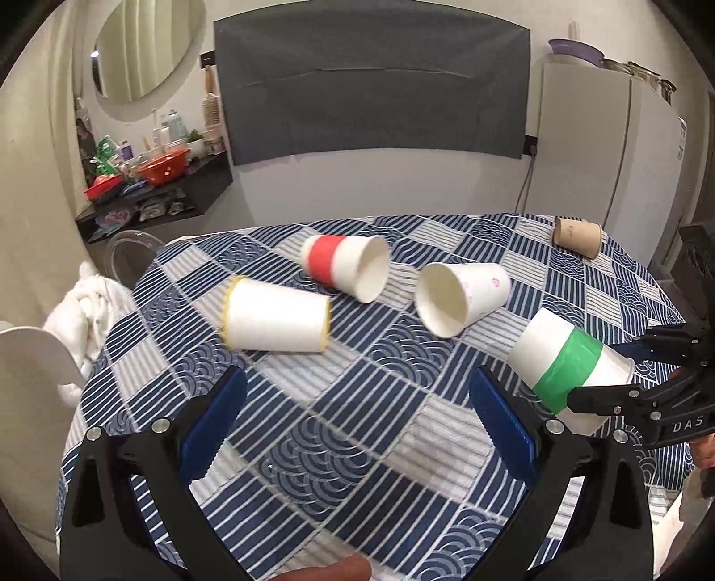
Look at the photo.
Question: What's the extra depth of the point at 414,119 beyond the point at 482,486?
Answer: 0.677 m farther.

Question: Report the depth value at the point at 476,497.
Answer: Maybe 0.151 m.

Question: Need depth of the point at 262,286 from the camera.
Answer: I'd estimate 0.246 m.

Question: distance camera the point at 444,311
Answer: The camera is 0.276 m from the point at 444,311.

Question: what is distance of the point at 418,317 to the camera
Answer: The point at 418,317 sits about 0.299 m away.

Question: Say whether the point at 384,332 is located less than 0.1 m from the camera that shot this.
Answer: Nope

